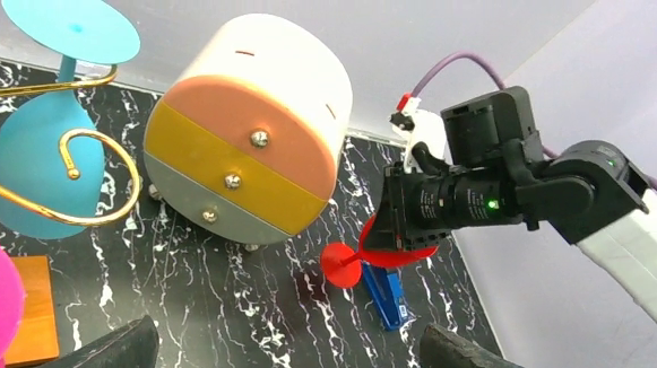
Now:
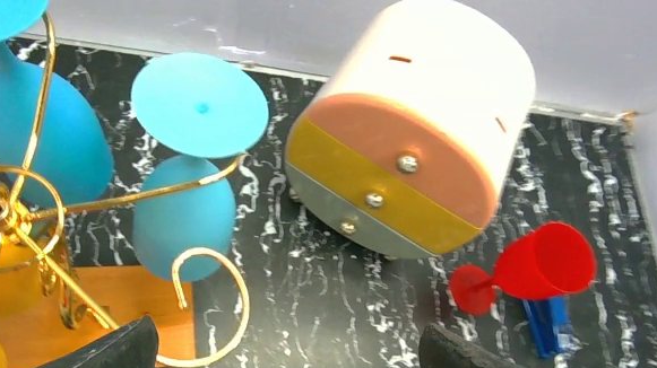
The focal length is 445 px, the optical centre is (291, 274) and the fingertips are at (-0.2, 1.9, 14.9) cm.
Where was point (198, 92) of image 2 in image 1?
[71, 16]
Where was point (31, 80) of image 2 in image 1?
out of view
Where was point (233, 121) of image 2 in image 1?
[110, 40]
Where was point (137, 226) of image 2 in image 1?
out of view
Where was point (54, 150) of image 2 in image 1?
out of view
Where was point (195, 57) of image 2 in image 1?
out of view
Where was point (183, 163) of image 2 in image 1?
[53, 96]
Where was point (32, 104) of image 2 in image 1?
out of view
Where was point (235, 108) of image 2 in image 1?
[110, 33]
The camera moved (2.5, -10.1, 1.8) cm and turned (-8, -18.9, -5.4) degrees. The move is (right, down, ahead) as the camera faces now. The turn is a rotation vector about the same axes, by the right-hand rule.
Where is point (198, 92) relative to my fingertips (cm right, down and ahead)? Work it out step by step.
Same point in image 1: (71, 16)
Lens distortion: small
Corrected for the turn = (71, 16) rotated by (8, 18.9, 5.4) degrees = (248, -58)
Disparity in y = -58 - 92 = -150 px
Pixels from centre = -58 - 274 = -332 px
Depth = (focal length × move down - pixels from centre × move ahead) / disparity = (445 × (-10.1) - (-332) × 1.8) / (-150) = (-4494.5 - (-597.6)) / (-150) = -3896.9 / (-150) = 26.0 cm
Right of the camera = (x - centre x) × depth / focal length = (198 - 291) × 26.0 / 445 = -5.4 cm
Down from the camera = (y - centre y) × depth / focal length = (92 - 274) × 26.0 / 445 = -10.6 cm
Offset = (right, down, depth) - fingertips = (-5.4, -10.6, 26.0) - (-0.2, 1.9, 14.9) = (-5.2, -12.5, 11.1) cm
Between the fingers? no
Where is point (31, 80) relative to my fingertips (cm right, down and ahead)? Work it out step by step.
Same point in image 1: out of view, so can't triangulate
Depth by eye ≈ 27.3 cm
Right of the camera ≈ -16.2 cm
Down from the camera ≈ -12.1 cm
Offset = (right, down, depth) - fingertips = (-16.2, -12.1, 27.3) - (-0.2, 1.9, 14.9) = (-16.0, -14.0, 12.4) cm
Between the fingers? no
